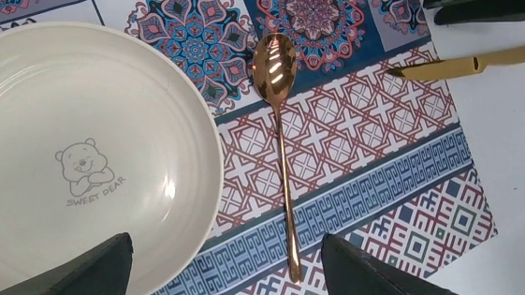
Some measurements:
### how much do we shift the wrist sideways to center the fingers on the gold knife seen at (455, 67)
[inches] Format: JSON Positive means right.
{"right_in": 8.9}

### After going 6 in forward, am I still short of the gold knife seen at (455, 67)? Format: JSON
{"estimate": true}

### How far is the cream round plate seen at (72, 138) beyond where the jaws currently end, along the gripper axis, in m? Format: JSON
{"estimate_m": 0.127}

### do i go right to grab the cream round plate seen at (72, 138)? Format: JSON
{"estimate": false}

